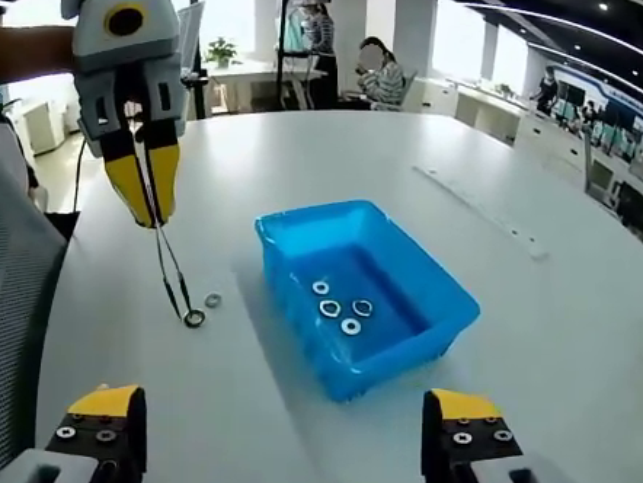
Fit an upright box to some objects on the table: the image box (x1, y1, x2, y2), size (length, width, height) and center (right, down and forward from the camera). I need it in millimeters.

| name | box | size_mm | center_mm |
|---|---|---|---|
| blue plastic tray | [256, 201, 480, 402] | [173, 127, 53] | [30, 37, 245] |

